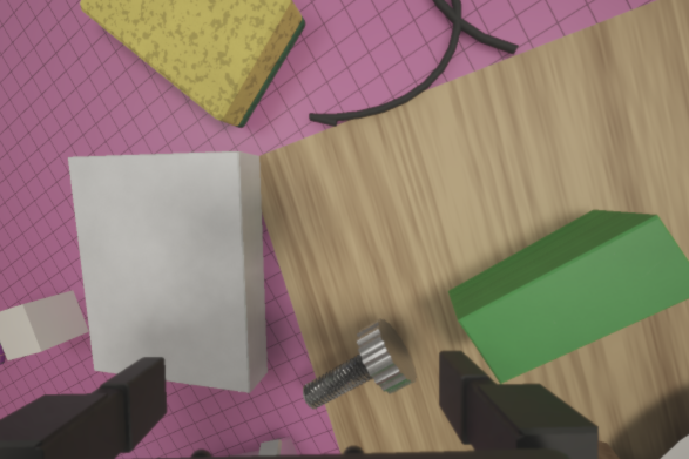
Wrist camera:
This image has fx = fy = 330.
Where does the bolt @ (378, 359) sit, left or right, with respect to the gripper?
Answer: right
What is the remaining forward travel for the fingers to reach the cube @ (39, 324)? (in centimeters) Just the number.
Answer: 10.3
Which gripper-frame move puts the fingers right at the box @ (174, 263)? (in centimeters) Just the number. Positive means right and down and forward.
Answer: -8.5, -4.1, 7.3
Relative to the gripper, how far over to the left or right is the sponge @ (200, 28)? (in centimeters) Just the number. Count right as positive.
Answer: -5.9
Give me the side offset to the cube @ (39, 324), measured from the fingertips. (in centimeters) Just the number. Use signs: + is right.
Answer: -19.5
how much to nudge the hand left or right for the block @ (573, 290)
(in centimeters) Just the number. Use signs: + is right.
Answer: 11.0
